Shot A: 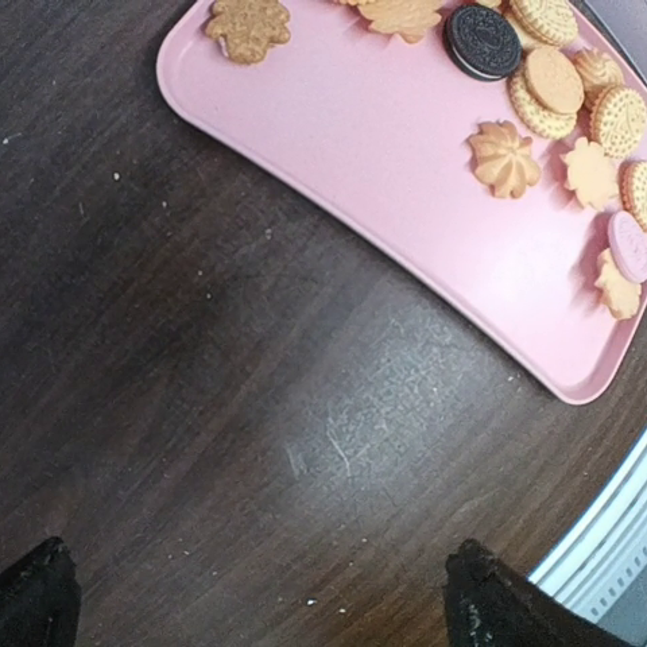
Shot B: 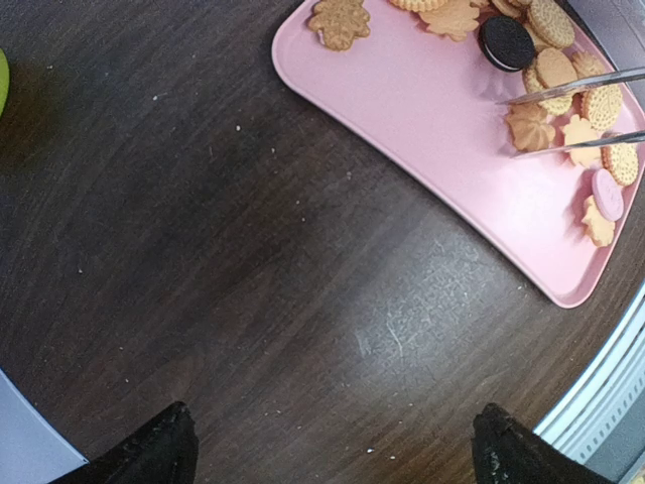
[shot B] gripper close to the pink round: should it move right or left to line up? right
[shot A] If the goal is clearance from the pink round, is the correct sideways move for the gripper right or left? left
